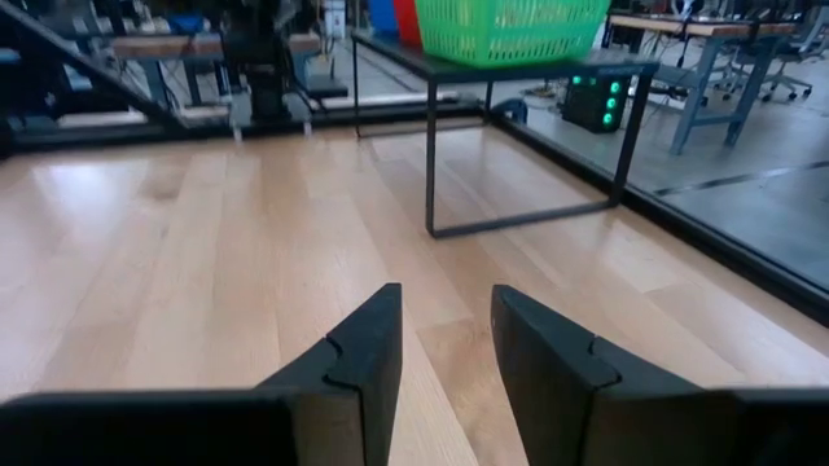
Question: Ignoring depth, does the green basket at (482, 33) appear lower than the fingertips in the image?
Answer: no

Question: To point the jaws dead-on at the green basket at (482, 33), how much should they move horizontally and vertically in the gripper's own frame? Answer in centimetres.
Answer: right by 4.3 centimetres, up by 8.6 centimetres

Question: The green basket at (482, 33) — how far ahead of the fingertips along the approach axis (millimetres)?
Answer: 264 millimetres

